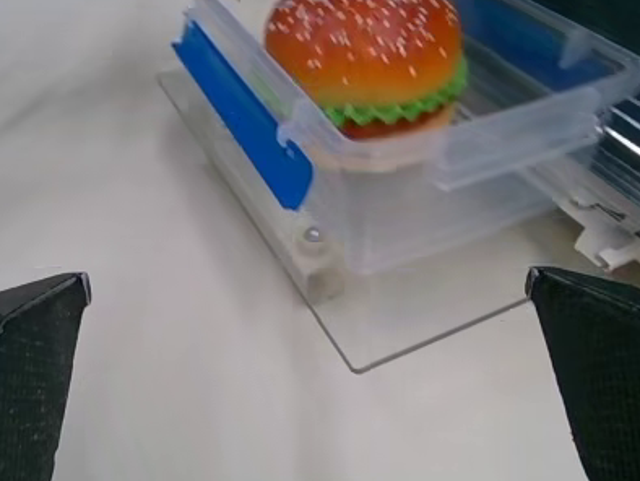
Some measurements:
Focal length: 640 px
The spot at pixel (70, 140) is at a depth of 382 mm.
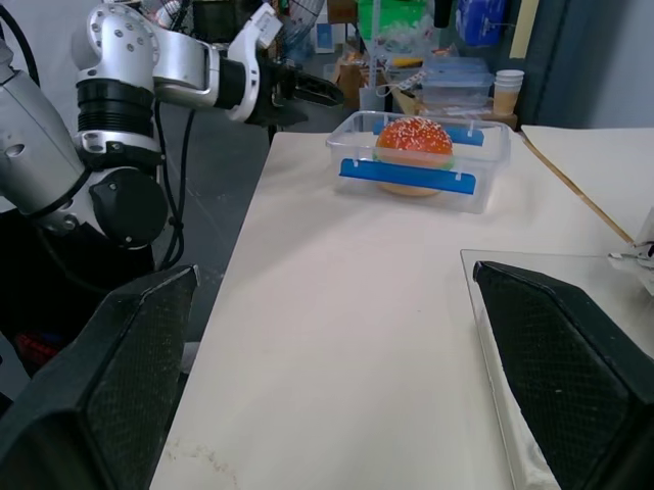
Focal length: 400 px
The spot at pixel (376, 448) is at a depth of 232 mm.
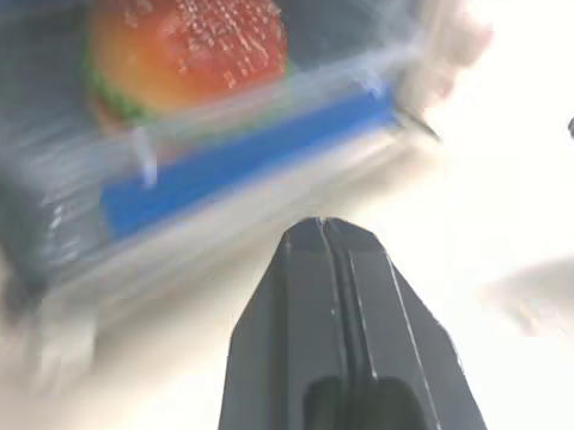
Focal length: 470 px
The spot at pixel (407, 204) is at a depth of 279 mm.
